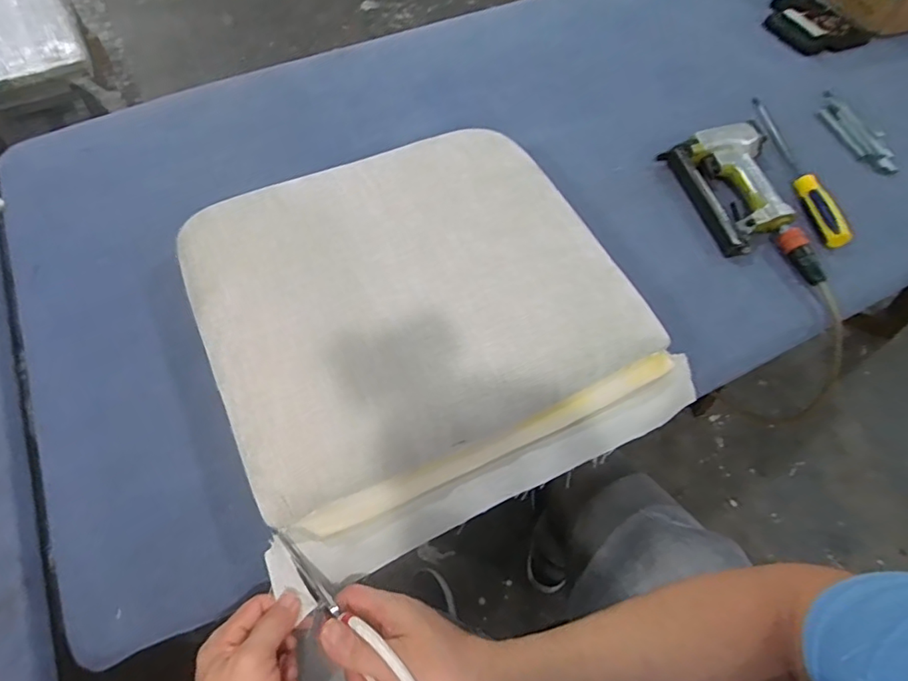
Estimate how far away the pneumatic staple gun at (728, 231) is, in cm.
68.4
